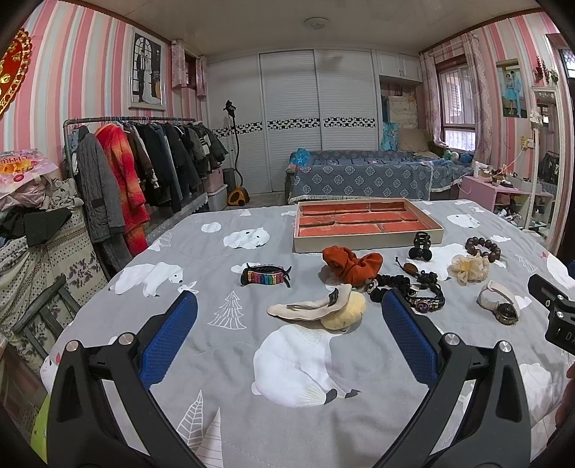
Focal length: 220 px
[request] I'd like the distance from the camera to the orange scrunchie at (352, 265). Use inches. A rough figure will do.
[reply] 13 in
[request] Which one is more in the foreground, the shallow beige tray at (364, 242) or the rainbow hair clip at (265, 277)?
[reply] the rainbow hair clip
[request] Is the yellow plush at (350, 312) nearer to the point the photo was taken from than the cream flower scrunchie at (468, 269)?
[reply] yes
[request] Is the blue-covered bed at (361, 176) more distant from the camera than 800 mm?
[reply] yes
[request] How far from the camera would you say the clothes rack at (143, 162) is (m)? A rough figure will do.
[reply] 1.23 m
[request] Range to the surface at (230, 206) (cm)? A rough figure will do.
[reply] 339 cm
